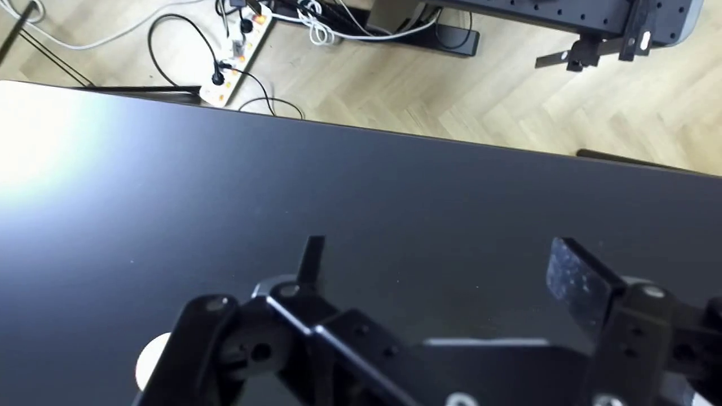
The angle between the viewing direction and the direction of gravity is 15 deg.
